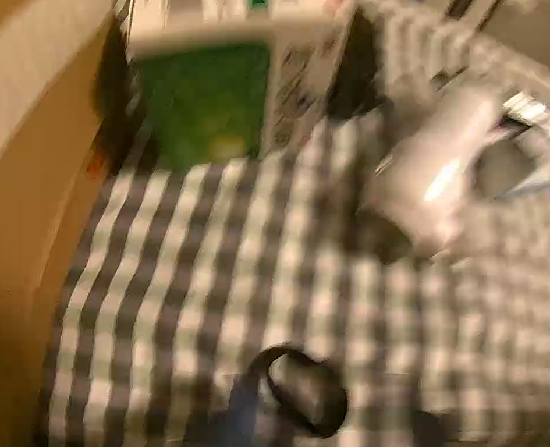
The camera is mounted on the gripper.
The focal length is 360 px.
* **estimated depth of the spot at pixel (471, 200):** 19.5 centimeters
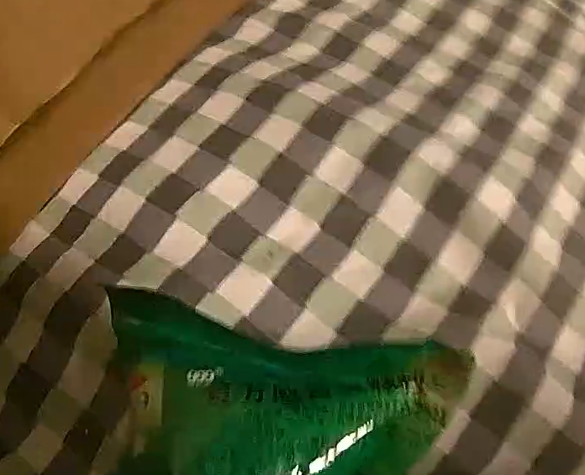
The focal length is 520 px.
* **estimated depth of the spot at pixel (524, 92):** 14.2 centimeters
